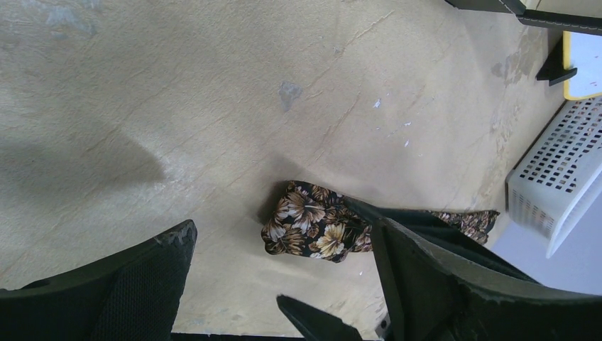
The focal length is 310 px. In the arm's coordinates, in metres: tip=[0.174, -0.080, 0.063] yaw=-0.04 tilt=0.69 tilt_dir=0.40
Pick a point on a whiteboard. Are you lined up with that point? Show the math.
Whiteboard: at (582, 45)
Going straight down, the gripper lands at: (236, 175)
Error right in the picture ~ 0.434 m
Error up in the picture ~ 0.042 m
Picture right, in the arm's axes = (cos(yaw), sin(yaw)) = (cos(-0.04), sin(-0.04)) = (0.999, -0.040)
Picture up, in the arm's axes = (-sin(yaw), cos(yaw)) = (0.040, 0.999)
Move = error right * picture right + error up * picture up = 0.434 * (0.999, -0.040) + 0.042 * (0.040, 0.999) = (0.435, 0.025) m
Goal = tip + move = (0.174, -0.080) + (0.435, 0.025) = (0.609, -0.055) m
Distance to move = sqrt(0.435**2 + 0.025**2) = 0.436 m
Lined up (within 0.02 m)? 0.436 >= 0.02, so no
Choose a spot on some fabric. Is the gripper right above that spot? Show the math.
Fabric: at (314, 229)
Going straight down, the gripper lands at: (236, 175)
Error right in the picture ~ 0.034 m
Error up in the picture ~ -0.037 m
Picture right, in the arm's axes = (cos(yaw), sin(yaw)) = (cos(-0.04), sin(-0.04)) = (0.999, -0.040)
Picture up, in the arm's axes = (-sin(yaw), cos(yaw)) = (0.040, 0.999)
Move = error right * picture right + error up * picture up = 0.034 * (0.999, -0.040) + (-0.037) * (0.040, 0.999) = (0.032, -0.038) m
Goal = tip + move = (0.174, -0.080) + (0.032, -0.038) = (0.206, -0.118) m
Distance to move = sqrt(0.032**2 + (-0.038)**2) = 0.050 m
Lined up (within 0.02 m)? 0.050 >= 0.02, so no
